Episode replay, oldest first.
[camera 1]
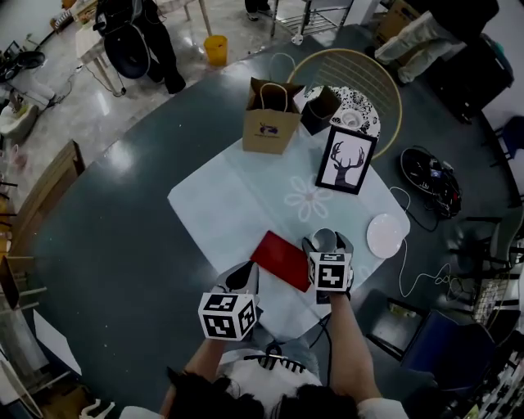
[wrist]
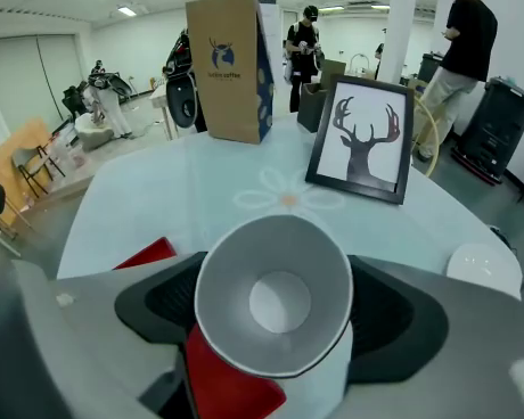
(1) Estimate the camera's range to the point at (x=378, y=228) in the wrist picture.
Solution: 0.196 meters
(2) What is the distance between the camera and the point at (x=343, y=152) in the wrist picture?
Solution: 0.230 meters
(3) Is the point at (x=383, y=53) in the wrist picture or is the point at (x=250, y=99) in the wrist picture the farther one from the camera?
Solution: the point at (x=383, y=53) in the wrist picture
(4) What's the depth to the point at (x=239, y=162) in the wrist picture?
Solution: 0.304 meters
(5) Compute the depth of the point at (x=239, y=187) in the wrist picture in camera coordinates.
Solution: 0.263 meters
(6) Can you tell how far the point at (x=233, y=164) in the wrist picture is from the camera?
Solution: 0.301 meters
